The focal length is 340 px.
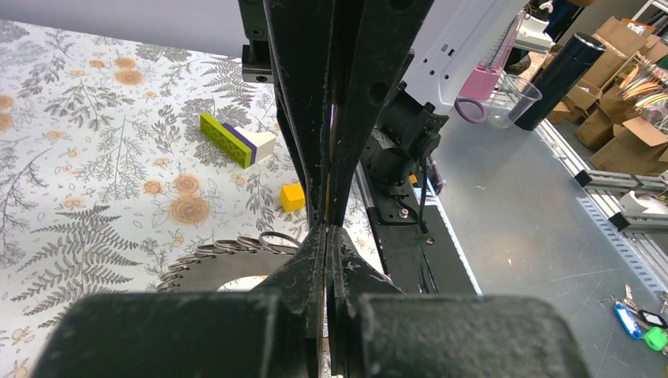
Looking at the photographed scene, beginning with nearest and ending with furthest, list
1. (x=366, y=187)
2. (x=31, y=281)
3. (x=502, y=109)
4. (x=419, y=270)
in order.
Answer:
1. (x=31, y=281)
2. (x=419, y=270)
3. (x=366, y=187)
4. (x=502, y=109)

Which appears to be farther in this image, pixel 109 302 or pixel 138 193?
pixel 138 193

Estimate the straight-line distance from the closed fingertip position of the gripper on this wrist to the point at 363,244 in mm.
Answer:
308

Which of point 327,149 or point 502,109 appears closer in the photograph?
point 327,149

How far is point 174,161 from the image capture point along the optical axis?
1.479 ft

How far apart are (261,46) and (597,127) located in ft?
11.032

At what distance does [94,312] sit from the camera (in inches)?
1.26

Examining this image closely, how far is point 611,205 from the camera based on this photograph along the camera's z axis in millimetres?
689

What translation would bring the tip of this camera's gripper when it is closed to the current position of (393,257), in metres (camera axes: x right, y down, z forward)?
(0.078, 0.066, 0.297)

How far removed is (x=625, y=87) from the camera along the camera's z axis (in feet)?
8.968

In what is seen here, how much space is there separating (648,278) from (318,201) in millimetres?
699

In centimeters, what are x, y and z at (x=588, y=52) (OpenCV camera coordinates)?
(49.5, -27.5, 65.7)

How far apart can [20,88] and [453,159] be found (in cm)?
67.7

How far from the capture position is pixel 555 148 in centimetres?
77.8

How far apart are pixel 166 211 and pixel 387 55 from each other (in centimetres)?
36.6

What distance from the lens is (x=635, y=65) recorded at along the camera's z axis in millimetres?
2859

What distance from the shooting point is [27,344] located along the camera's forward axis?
282mm

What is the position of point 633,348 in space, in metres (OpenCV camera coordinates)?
(0.409, 0.214, 0.460)

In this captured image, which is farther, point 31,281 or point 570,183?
point 570,183

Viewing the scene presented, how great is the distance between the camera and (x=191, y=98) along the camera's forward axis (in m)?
0.540

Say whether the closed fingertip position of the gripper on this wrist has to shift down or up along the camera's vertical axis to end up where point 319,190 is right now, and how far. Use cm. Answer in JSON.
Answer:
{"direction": "up", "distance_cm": 1.9}

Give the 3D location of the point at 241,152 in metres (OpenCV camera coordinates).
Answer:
(-0.129, -0.055, 0.462)

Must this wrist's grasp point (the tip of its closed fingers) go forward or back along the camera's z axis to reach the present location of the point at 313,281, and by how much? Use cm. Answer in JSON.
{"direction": "back", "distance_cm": 6.5}

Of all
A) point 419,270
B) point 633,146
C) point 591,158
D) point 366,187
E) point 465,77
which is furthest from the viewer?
point 591,158

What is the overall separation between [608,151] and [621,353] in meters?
2.665

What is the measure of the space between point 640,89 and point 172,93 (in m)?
3.472

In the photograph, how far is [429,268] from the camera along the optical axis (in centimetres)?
44.9
